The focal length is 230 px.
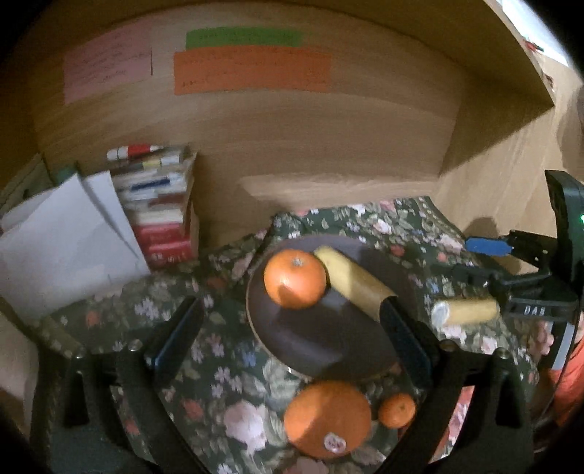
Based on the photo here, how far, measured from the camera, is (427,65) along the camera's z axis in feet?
0.82

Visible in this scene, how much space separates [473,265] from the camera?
30.6 cm

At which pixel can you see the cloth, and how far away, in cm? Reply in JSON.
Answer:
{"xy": [219, 350], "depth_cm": 19.2}

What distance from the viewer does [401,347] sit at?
3.14 inches

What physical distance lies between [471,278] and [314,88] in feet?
0.96

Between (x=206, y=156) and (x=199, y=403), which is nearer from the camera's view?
(x=199, y=403)

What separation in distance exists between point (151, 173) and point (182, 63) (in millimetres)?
146

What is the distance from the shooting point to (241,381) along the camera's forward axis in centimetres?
17.1

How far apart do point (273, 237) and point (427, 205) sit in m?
0.36

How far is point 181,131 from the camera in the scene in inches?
9.78

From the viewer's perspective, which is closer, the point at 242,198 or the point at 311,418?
the point at 311,418

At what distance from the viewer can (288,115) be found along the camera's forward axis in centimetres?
27.8

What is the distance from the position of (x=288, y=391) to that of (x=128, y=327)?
7.05 inches

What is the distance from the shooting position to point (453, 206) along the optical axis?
404mm

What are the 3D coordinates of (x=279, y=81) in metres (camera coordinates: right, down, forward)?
(-0.017, -0.201, 0.242)

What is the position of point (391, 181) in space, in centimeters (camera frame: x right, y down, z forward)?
(19.7, -11.0, 40.9)

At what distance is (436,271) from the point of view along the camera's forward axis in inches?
11.42

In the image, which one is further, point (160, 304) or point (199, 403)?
point (160, 304)
